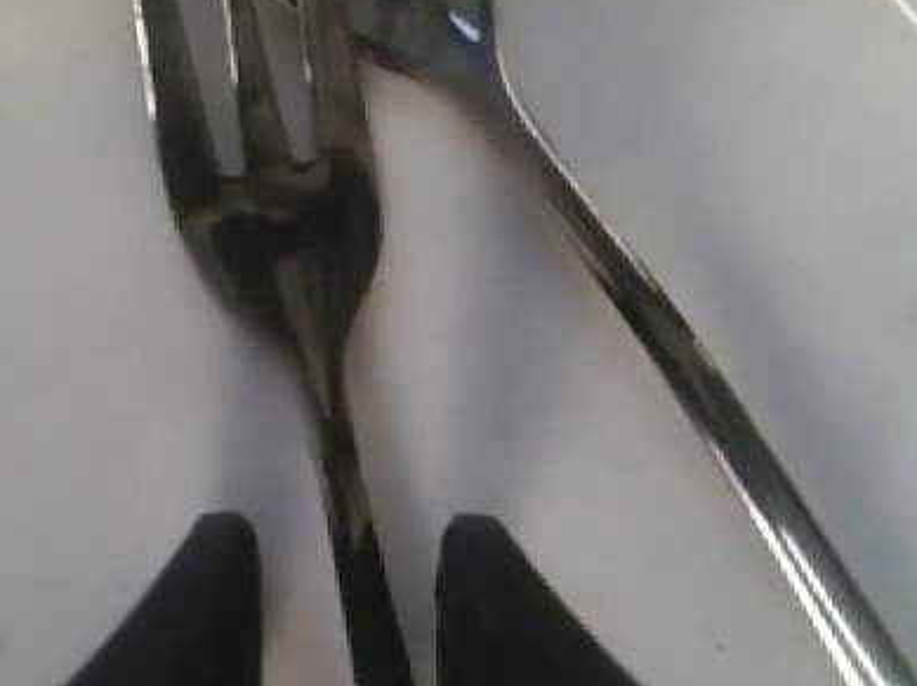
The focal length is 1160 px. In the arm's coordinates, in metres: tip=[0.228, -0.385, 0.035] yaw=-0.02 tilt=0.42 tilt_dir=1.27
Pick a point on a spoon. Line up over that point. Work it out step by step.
Spoon: at (441, 29)
Spot straight below the gripper: (346, 602)
Gap right in the picture ≈ 0.010 m
Gap up in the picture ≈ 0.059 m
Picture right, in the arm's axes = (cos(yaw), sin(yaw)) = (cos(-0.02), sin(-0.02)) = (1.000, -0.020)
Picture up, in the arm's axes = (-sin(yaw), cos(yaw)) = (0.020, 1.000)
Move = gap right · picture right + gap up · picture up = 0.010 · (1.000, -0.020) + 0.059 · (0.020, 1.000) = (0.011, 0.059) m
Target = tip + move = (0.228, -0.385) + (0.011, 0.059) = (0.239, -0.326) m
Length of the move = √(0.011² + 0.059²) = 0.060 m
Already lined up (within 0.02 m)? 0.060 ≥ 0.02, so no
